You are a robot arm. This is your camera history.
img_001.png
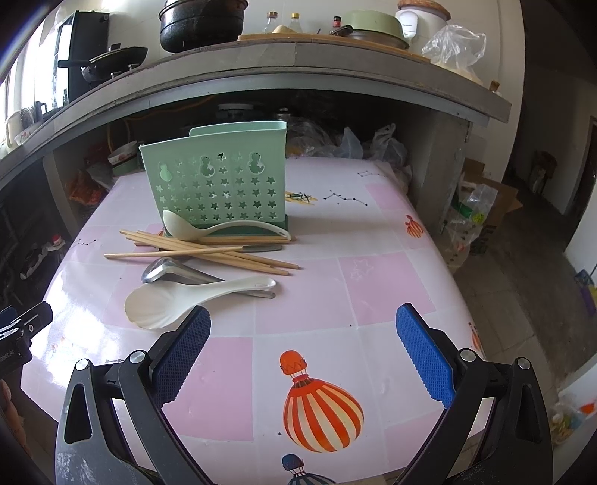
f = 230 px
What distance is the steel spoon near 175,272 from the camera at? 223 mm
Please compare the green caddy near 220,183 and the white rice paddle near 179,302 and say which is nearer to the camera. the white rice paddle
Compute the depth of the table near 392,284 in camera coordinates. 246 mm
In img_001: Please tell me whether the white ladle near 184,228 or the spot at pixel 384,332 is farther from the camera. the white ladle near 184,228
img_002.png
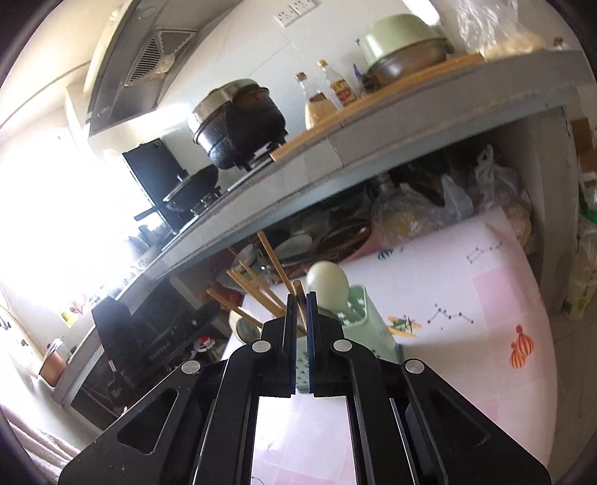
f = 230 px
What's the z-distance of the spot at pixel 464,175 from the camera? 560 mm
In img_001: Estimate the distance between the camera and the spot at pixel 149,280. 217 mm
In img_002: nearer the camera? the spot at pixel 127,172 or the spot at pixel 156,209 the spot at pixel 156,209
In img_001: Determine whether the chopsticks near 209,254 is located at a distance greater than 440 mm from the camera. no
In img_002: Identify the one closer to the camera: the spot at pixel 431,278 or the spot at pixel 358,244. the spot at pixel 431,278
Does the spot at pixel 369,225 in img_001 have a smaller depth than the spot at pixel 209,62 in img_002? yes
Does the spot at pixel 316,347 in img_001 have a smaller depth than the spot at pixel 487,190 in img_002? yes
